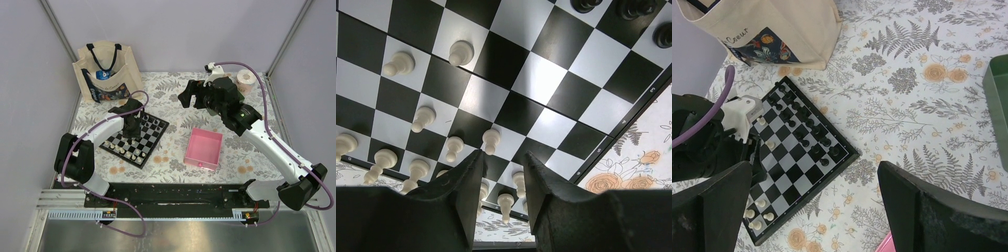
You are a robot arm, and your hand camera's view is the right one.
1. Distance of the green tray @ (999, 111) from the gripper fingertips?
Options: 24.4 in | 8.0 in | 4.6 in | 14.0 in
14.0 in
